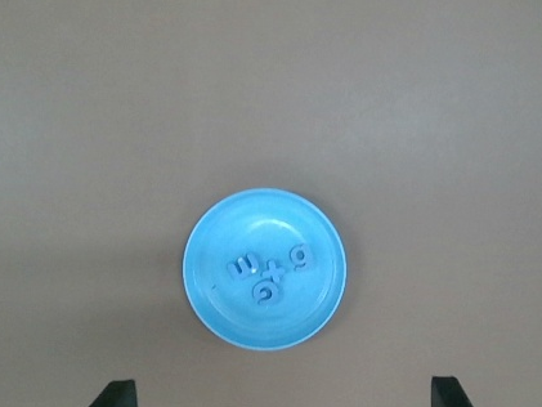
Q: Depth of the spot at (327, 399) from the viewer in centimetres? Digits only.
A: 63.6
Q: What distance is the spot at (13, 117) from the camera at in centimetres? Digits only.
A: 64.7
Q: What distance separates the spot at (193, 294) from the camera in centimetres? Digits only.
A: 61.8
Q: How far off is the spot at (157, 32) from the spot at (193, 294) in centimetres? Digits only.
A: 32.4
